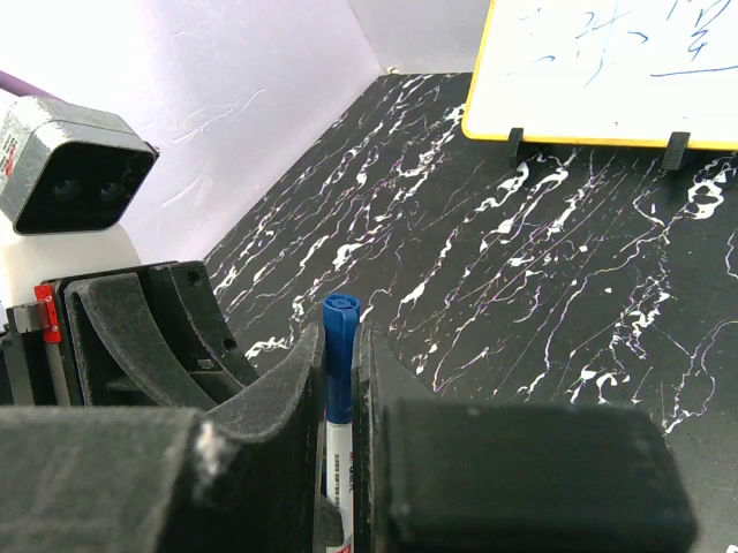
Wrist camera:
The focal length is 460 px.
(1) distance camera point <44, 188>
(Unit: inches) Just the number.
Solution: 5.7
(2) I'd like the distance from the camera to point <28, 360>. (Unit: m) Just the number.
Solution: 0.149
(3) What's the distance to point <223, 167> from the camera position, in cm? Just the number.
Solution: 70.0
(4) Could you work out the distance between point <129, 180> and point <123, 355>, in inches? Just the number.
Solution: 2.7
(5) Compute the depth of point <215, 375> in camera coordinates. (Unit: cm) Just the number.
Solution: 17.5
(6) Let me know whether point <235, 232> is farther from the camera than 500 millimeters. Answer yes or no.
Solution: Yes
